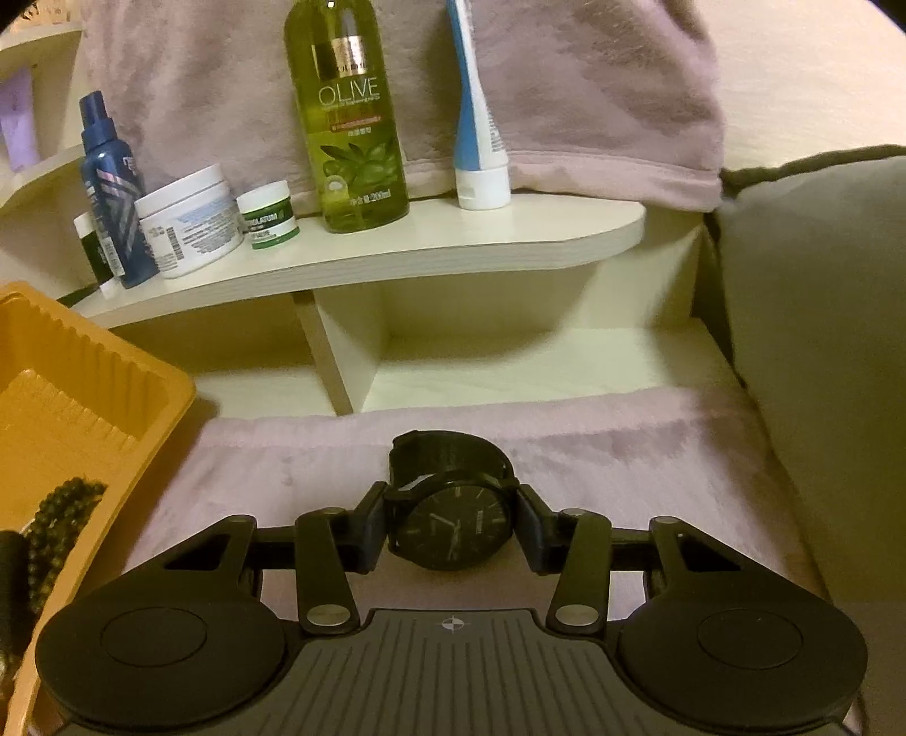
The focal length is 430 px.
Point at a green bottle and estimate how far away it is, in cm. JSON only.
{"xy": [332, 39], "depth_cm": 13.9}
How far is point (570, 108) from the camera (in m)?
0.180
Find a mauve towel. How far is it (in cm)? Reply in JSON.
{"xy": [602, 98], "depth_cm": 17.3}
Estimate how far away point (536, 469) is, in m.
0.190
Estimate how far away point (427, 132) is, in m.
0.198
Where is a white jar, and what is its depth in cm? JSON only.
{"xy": [190, 221], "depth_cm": 19.4}
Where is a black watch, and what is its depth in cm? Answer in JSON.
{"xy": [451, 491], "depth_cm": 11.5}
